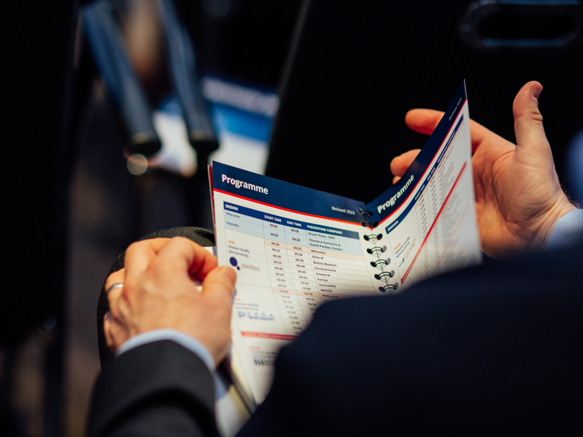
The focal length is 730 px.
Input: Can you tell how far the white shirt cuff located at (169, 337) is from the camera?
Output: 59.9 centimetres
